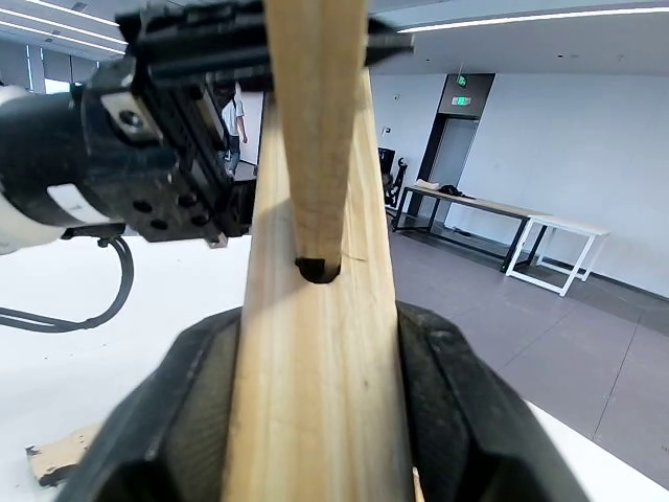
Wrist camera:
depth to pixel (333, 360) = 7.8 centimeters.
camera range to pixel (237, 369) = 7.6 centimeters.
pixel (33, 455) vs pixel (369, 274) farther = Pixel (33, 455).
